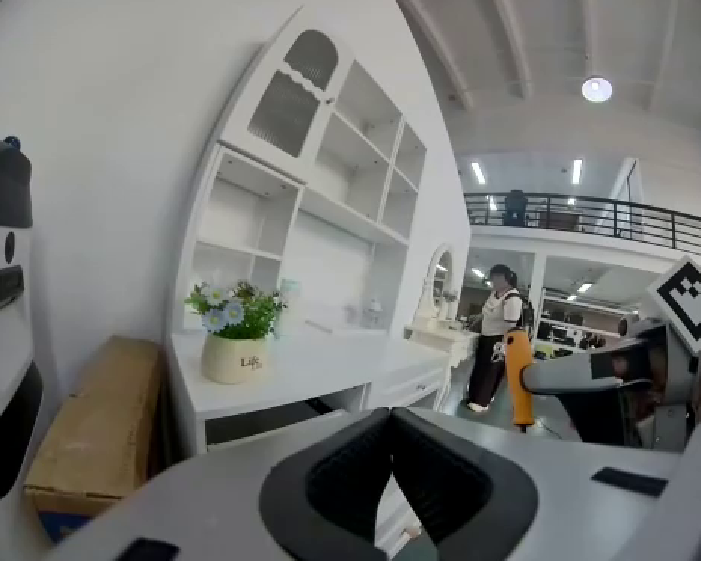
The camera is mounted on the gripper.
**Question:** Say how far the point at <587, 169> is from the point at <374, 130>. Give it in m. Answer in JSON.
**Answer:** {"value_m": 5.40}

**Question:** In terms of distance to the camera, which is greater: the point at <587, 169> or the point at <231, 397>? Answer in JSON.
**Answer:** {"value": "point at <587, 169>"}

**Question:** From where the camera is, is the point at <519, 169> the more distant one compared to the point at <374, 130>? Answer in JSON.
**Answer:** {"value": true}

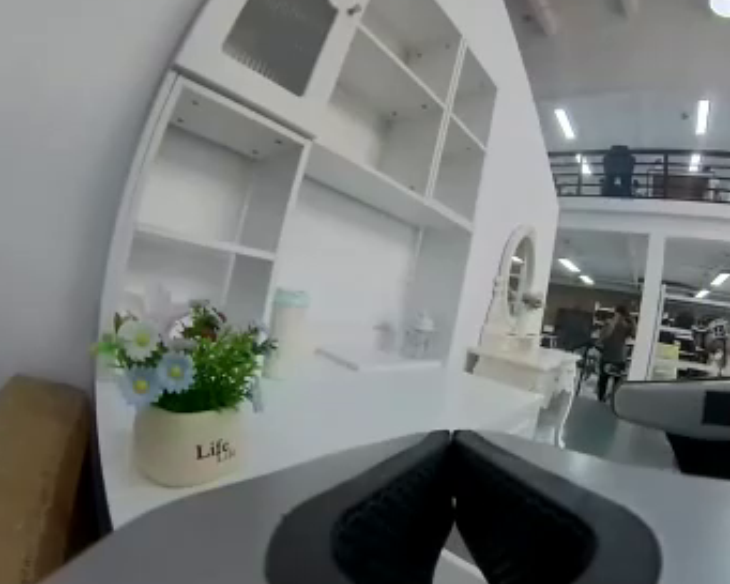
**Question:** Say how far the point at <487, 133> is from the point at <591, 240>. Give it in m. Answer in JSON.
**Answer:** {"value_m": 3.91}

**Question:** In terms of distance to the camera, which is greater: the point at <591, 240> or the point at <549, 167>? Answer in JSON.
**Answer:** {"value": "point at <591, 240>"}

**Question:** From where the camera is, is the point at <566, 135> the more distant one compared to the point at <454, 386>? Answer in JSON.
**Answer:** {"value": true}

